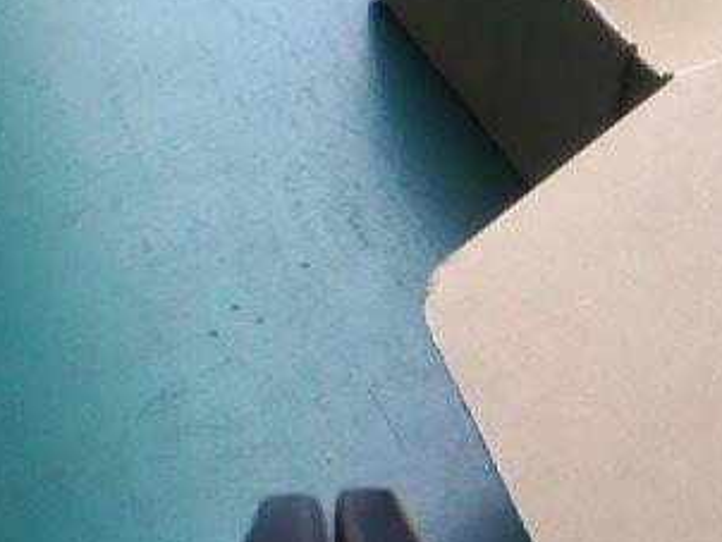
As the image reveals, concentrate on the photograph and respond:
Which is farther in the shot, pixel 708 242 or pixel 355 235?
pixel 355 235

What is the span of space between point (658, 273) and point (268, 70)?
0.252 m

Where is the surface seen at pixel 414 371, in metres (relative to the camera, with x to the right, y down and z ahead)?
(0.018, 0.033, 0.389)

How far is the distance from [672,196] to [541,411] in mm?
59

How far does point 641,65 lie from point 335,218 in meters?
0.139

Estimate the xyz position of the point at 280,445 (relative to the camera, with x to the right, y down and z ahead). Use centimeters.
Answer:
(-2.5, 5.5, 37.0)

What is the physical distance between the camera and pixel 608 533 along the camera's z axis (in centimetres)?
24.8

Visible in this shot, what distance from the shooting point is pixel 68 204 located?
0.436m

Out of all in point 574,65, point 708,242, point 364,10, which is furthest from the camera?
point 364,10

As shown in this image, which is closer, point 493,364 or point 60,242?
point 493,364

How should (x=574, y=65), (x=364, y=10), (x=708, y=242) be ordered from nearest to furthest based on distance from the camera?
(x=708, y=242)
(x=574, y=65)
(x=364, y=10)

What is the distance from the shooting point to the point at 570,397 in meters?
0.262

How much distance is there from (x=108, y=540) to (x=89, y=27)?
241 mm

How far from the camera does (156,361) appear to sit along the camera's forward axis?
391 mm

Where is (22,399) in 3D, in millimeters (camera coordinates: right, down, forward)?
(-110, 42, 381)

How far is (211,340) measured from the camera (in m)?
0.396

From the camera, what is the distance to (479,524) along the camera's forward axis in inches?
13.93

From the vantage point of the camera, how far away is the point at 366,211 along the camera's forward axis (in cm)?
43.4

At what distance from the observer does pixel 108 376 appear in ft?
1.271

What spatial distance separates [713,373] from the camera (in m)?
0.254

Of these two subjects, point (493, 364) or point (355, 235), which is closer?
point (493, 364)

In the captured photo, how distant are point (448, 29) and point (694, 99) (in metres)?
0.185

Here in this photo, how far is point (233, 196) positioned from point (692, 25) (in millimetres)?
207
